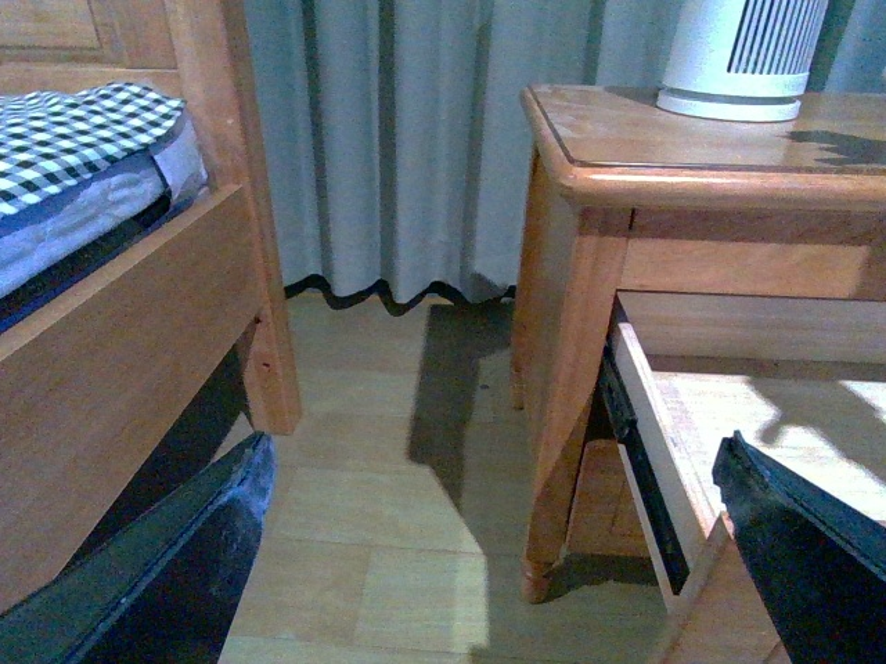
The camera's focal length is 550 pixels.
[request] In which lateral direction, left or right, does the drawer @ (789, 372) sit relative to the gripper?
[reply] right
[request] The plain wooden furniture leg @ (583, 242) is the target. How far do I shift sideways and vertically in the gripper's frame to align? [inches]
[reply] right 3.5 inches, down 2.4 inches
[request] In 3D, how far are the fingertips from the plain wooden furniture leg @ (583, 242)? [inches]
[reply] about 11.9 inches
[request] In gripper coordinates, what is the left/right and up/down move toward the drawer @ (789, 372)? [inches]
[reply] right 10.3 inches, down 6.5 inches
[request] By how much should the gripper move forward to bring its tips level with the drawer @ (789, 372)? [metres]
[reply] about 0.278 metres
